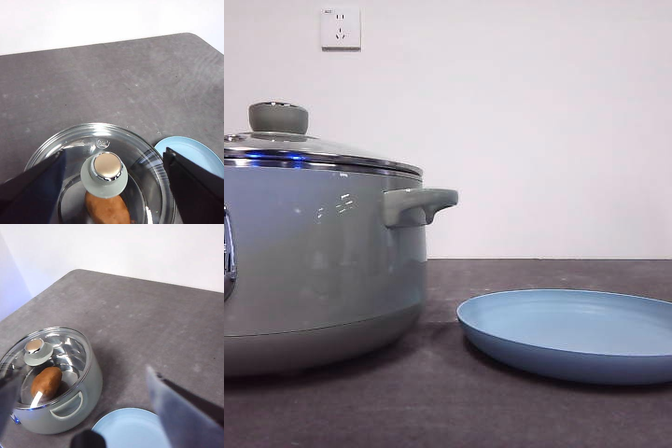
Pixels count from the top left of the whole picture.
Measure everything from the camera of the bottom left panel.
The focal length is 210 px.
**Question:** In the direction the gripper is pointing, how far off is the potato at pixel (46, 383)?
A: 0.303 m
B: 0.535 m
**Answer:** A: 0.303 m

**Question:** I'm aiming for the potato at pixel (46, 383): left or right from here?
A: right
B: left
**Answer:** B: left

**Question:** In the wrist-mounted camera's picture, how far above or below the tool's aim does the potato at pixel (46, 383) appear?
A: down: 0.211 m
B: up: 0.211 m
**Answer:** A: down: 0.211 m

